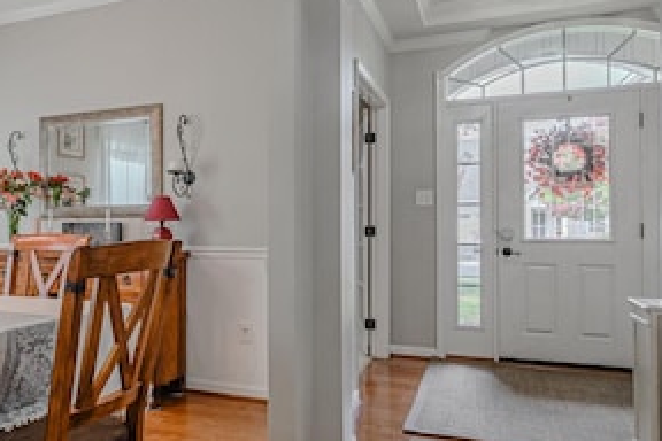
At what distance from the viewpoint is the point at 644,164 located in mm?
5017

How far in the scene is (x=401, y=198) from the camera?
5.42m

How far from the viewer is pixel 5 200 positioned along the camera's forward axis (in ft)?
12.6

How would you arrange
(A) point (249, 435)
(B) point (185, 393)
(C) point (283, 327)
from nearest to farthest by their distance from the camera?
(C) point (283, 327) < (A) point (249, 435) < (B) point (185, 393)

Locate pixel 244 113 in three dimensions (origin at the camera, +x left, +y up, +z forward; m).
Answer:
(0.57, 0.68, 3.85)

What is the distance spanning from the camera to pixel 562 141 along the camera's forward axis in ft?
16.9

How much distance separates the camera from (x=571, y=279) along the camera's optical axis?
5.15 meters

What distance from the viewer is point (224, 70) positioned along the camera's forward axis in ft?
12.7

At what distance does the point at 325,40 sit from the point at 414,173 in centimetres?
270

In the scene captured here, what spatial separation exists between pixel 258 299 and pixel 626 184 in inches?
115

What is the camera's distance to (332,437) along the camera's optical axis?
2.81 m

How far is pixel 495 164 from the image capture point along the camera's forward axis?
5.25 meters

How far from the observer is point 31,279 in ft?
9.32

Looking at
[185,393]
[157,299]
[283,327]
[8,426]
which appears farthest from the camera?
[185,393]

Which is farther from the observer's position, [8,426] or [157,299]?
[157,299]

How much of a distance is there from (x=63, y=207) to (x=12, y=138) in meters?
0.75

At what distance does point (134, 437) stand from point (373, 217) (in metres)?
3.58

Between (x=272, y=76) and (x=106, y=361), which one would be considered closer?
(x=106, y=361)

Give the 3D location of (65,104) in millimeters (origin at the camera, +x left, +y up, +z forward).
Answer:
(1946, 851, 4169)

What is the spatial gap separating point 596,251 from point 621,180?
55cm

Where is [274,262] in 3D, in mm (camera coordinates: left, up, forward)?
(265, -182, 2654)

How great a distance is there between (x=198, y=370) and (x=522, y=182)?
2.94 meters
